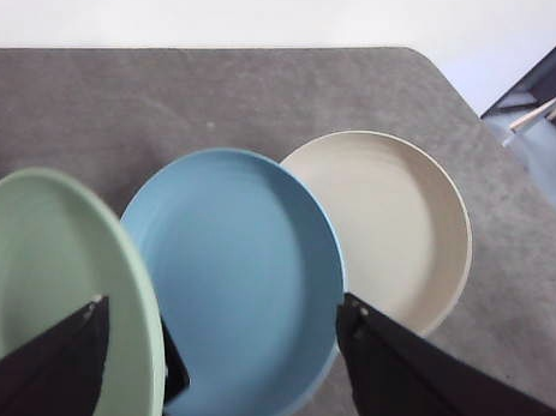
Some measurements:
(1) In the direction the gripper is pointing, how far off is the blue plate at (x=234, y=288)?
A: 144 mm
B: 420 mm
C: 246 mm
D: 85 mm
Solution: C
(2) What is the lateral distance, with direction, from the gripper tips to the blue plate at (x=234, y=288)?
Solution: 7 mm right
